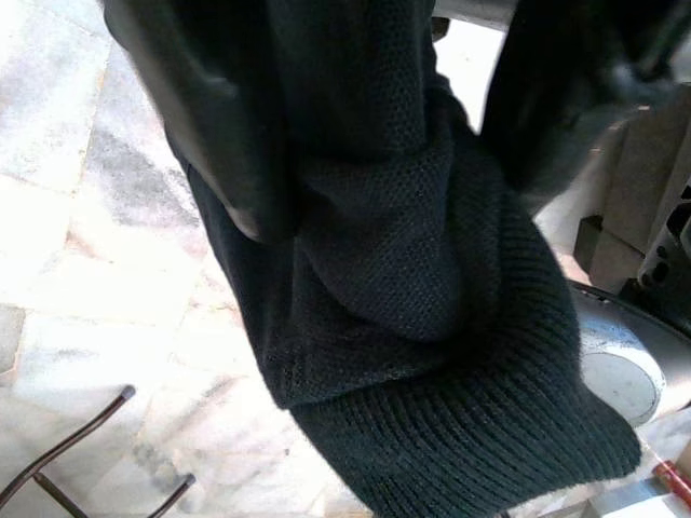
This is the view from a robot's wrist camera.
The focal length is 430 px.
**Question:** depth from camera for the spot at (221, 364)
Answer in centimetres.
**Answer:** 100.2

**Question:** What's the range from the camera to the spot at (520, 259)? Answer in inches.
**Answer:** 2.8

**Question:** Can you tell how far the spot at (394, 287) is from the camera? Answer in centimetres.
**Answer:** 6.9

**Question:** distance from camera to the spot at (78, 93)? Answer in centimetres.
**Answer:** 64.9

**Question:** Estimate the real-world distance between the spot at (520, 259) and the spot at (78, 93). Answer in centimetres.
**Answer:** 76.8

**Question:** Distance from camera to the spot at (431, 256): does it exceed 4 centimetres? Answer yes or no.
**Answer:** yes

